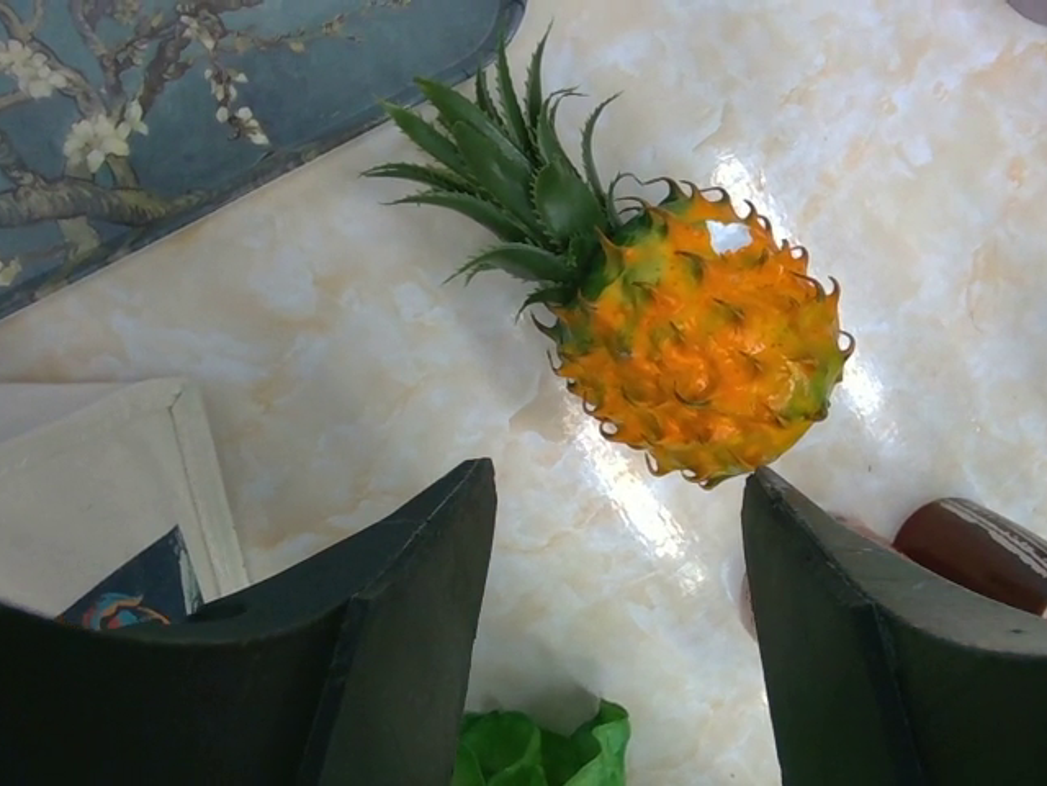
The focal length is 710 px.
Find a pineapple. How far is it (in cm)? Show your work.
Position in the image: (694, 328)
Endpoints: (447, 87), (798, 438)
Apparent span = √((798 − 447)² + (438 − 87)²) = 496 px
Real span ≈ 16.8 cm
Distance = focal length × real span / apparent span = 710 × 16.8 / 496 = 24.0 cm
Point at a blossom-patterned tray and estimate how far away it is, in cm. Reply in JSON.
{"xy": [107, 113], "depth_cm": 27.3}
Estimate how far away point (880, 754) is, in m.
0.071
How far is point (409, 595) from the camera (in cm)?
9.1
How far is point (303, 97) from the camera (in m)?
0.286
